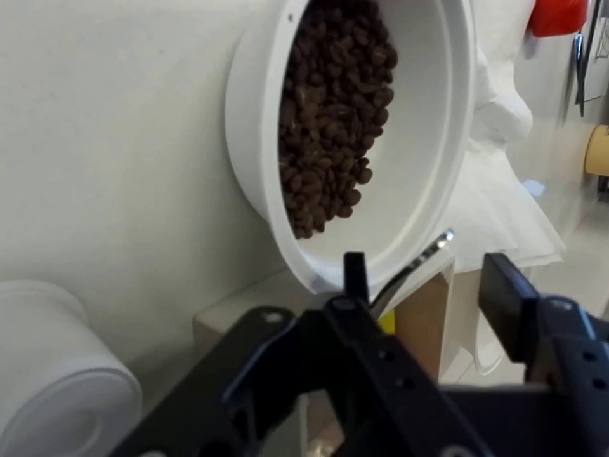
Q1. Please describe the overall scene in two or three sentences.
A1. A white bowl partly filled with small, rounded brown pieces rests on a light surface, with black gripper parts in the foreground. A white cylindrical object lies at the lower left, and crumpled white material is visible to the right of the bowl. Red and yellowish objects appear near the right edge of the view.

Q2. Check whether the distance from the camera to the counter at pixel (88, 158) is below 40 centimeters.
A2. yep

Q3. Work out how far the surface at (589, 72) is from the camera's viewpoint. [centimeters] Tell me briefly.
A3. The surface at (589, 72) sits about 63.0 centimeters away.

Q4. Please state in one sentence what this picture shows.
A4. A black gripper is positioned beside a white bowl containing small brown pieces on a pale surface.

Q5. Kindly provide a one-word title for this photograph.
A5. Robotics

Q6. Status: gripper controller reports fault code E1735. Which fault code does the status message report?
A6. Fault code E1735.

